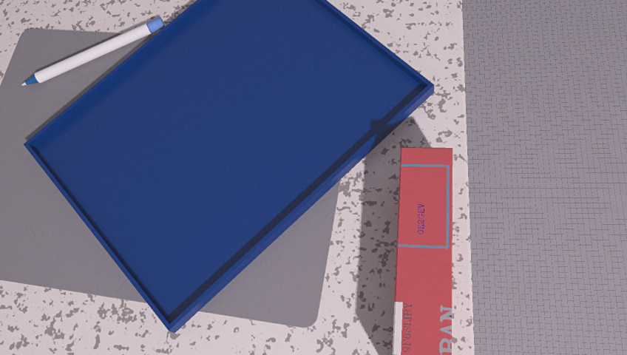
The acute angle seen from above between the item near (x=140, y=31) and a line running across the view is 22 deg.
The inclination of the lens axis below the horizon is 66 deg.
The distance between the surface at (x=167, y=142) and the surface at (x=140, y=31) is 99 mm.
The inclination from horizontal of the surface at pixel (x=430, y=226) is 0 deg.
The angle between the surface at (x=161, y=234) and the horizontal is 0 deg.
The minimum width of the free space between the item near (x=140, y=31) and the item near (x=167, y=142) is 7 mm.
